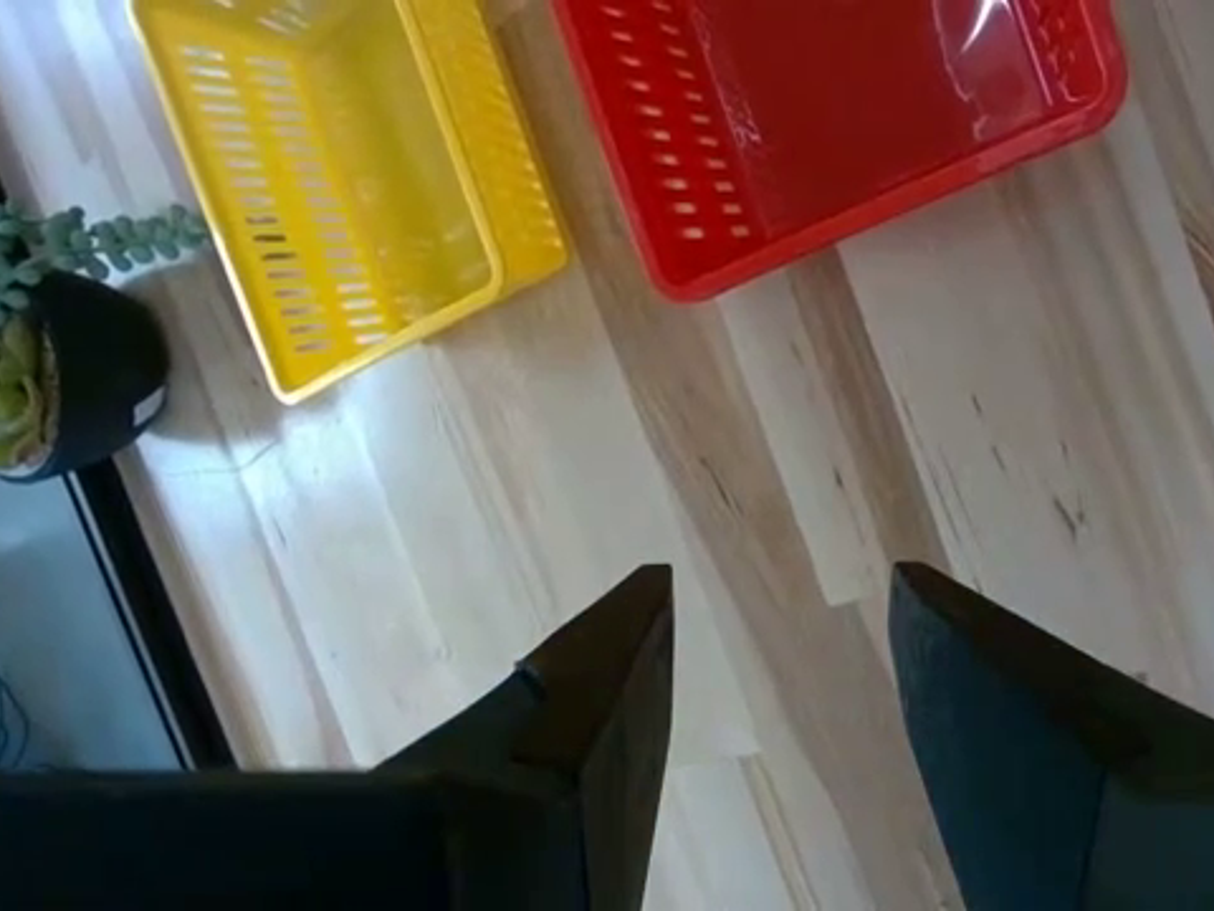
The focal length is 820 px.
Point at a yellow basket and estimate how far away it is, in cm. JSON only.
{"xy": [345, 178], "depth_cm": 32.6}
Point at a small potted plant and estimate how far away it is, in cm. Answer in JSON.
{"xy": [16, 358], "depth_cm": 33.8}
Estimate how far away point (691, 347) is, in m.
0.28
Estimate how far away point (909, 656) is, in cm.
9.6
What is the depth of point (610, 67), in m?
0.21
